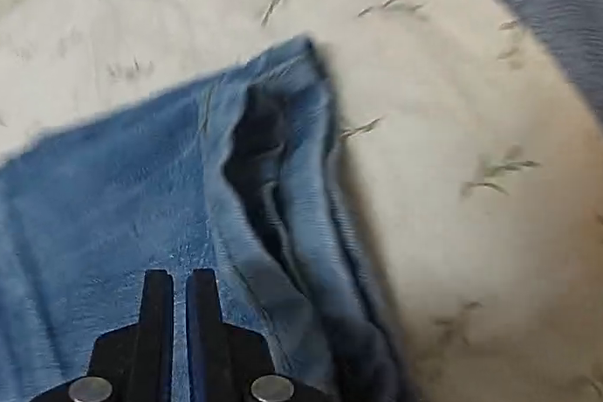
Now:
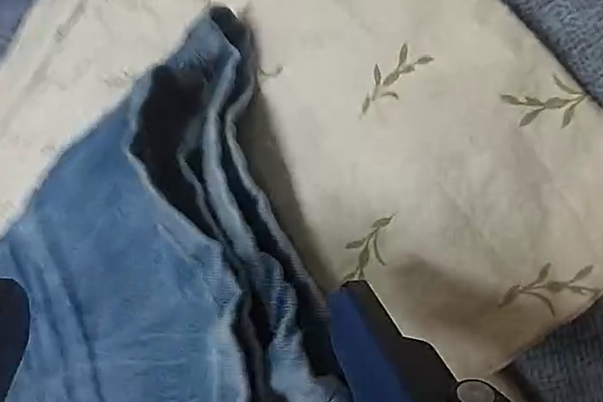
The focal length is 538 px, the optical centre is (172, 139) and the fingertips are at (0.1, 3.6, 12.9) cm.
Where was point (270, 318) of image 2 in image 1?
[364, 390]
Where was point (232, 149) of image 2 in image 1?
[337, 202]
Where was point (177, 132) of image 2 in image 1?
[254, 163]
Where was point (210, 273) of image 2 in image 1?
[285, 330]
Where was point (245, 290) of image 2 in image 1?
[330, 355]
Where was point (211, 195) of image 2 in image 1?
[301, 245]
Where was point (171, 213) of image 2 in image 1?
[263, 257]
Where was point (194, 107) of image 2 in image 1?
[269, 140]
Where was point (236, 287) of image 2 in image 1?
[325, 350]
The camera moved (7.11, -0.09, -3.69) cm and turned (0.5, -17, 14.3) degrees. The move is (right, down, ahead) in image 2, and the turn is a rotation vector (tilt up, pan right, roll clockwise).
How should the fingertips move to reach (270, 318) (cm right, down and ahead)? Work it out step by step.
In image 1: (364, 390)
Lens distortion: too large to triangulate
Estimated depth ≈ 14.0 cm
Right of the camera ≈ 2.7 cm
Down from the camera ≈ 4.9 cm
Offset = (right, down, depth) − fingertips = (2.7, 4.9, 14.0) − (0.1, 3.6, 12.9) = (2.6, 1.3, 1.1) cm
Between the fingers? maybe
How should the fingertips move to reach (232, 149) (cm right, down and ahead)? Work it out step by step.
In image 1: (337, 202)
Lens distortion: small
With the camera's turn undone = (337, 202) rotated by (-0.5, 17, -14.3) degrees = (548, 145)
Shift in x = 548 − 232 = 316 px
Pixels from centre = 548 − 172 = 376 px
Depth = (focal length × move right − pixels from centre × move ahead) ÷ shift = (538 × 7.11 − 376 × (-3.69)) ÷ 316 = (3825.18 − (-1387.44)) ÷ 316 = 5212.62 ÷ 316 = 16.5 cm
Right of the camera = (x − centre x) × depth ÷ focal length = (232 − 172) × 16.5 ÷ 538 = 1.8 cm
Down from the camera = (y − centre y) × depth ÷ focal length = (149 − 139) × 16.5 ÷ 538 = 0.3 cm
Offset = (right, down, depth) − fingertips = (1.8, 0.3, 16.5) − (0.1, 3.6, 12.9) = (1.7, -3.3, 3.6) cm
Between the fingers? no
